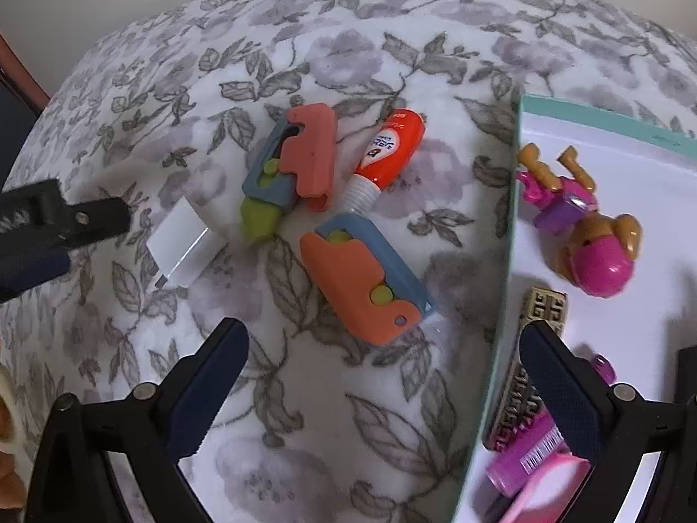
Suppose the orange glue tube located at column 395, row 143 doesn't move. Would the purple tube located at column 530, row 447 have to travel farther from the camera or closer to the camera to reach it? farther
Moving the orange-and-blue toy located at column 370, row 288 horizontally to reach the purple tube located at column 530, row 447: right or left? right
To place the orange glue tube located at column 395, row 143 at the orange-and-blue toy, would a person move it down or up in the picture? down
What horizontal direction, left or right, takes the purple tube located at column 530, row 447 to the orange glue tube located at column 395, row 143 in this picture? left
